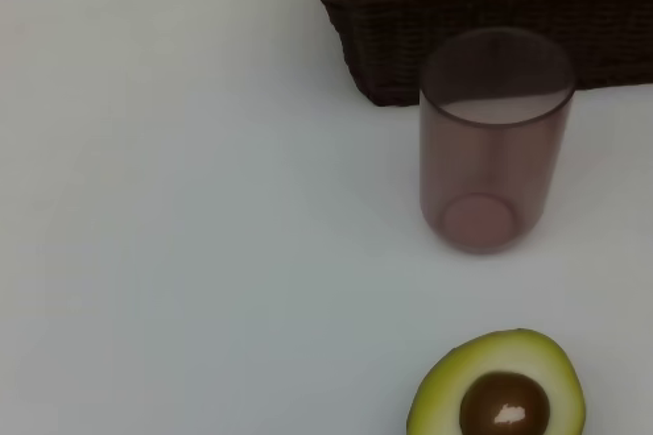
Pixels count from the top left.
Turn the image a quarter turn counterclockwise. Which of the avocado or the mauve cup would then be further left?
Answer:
the mauve cup
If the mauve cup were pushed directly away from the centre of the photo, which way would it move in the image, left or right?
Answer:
right
